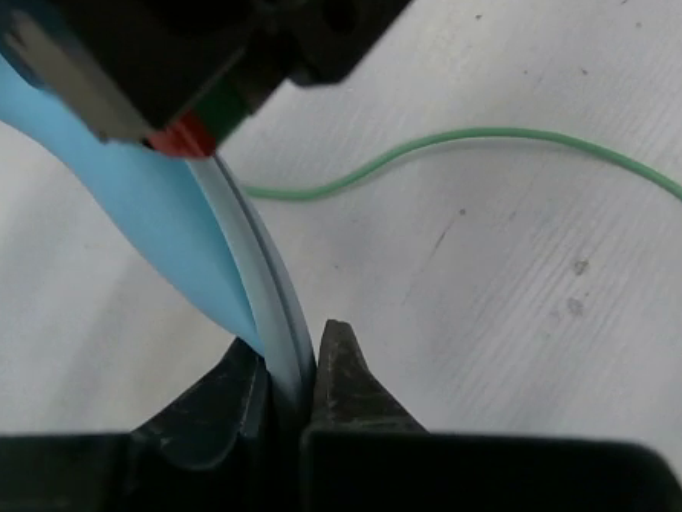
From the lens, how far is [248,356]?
0.376 feet

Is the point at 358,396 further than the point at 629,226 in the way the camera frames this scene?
No

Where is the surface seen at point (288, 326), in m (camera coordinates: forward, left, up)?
(0.111, 0.010, -0.013)

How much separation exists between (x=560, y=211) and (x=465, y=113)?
0.051 metres

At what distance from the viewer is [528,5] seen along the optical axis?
0.225 meters

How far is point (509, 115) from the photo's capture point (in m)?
0.228

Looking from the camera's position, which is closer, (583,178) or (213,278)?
(213,278)

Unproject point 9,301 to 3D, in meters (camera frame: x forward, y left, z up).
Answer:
(0.256, 0.144, -0.020)

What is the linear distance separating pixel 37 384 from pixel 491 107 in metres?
0.222

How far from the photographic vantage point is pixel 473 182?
23.1cm

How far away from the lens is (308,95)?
0.775 ft

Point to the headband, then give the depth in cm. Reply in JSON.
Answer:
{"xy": [188, 222], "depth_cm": 11.1}

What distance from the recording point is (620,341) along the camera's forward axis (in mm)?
228

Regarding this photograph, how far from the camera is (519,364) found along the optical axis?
0.765ft

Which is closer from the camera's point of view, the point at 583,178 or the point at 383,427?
the point at 383,427

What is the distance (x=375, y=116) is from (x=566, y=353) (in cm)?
11.7

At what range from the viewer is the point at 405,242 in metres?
0.235

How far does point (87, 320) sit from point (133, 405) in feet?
0.136
